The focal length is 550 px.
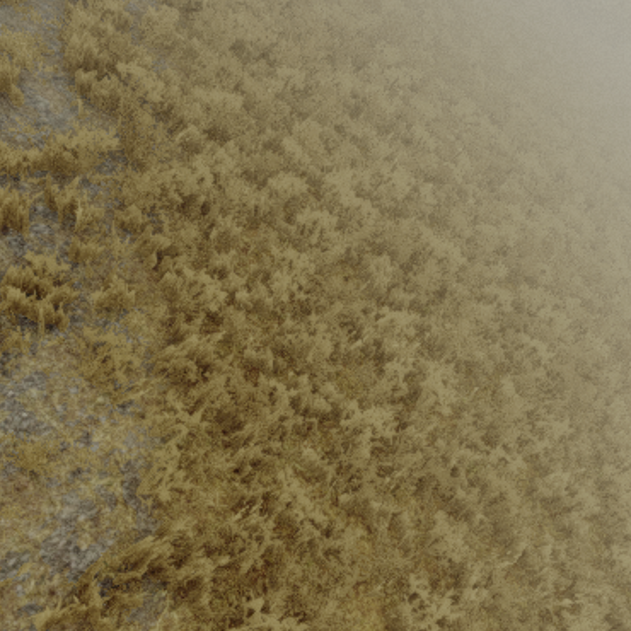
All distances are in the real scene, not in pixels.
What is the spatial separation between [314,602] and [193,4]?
986 centimetres

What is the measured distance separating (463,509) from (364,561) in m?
1.39

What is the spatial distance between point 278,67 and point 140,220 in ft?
17.4

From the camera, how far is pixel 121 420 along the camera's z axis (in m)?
4.96

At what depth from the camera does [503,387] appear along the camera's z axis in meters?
7.03

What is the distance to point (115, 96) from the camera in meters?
7.23

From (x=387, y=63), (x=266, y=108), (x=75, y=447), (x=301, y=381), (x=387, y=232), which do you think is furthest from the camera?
(x=387, y=63)

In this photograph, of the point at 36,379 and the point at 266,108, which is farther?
the point at 266,108

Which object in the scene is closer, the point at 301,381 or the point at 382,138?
the point at 301,381

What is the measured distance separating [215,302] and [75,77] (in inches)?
130

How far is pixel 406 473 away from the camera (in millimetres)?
5539

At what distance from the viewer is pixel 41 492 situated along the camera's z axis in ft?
14.3

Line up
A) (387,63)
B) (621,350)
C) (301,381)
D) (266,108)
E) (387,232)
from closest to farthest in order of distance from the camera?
1. (301,381)
2. (387,232)
3. (266,108)
4. (621,350)
5. (387,63)

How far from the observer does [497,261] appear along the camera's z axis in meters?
9.97

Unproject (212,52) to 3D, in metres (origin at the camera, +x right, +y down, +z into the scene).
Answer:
(-1.66, -4.43, 9.29)

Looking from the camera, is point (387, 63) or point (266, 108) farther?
point (387, 63)

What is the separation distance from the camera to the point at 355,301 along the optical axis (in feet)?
22.8

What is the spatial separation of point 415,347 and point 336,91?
232 inches

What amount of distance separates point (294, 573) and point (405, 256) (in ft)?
14.8

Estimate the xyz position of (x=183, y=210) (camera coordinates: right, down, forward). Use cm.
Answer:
(-156, -130, 692)

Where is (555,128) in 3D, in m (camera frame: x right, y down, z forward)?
(7.42, -5.77, 15.80)

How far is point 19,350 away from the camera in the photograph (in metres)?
4.91

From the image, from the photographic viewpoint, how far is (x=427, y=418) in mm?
6758
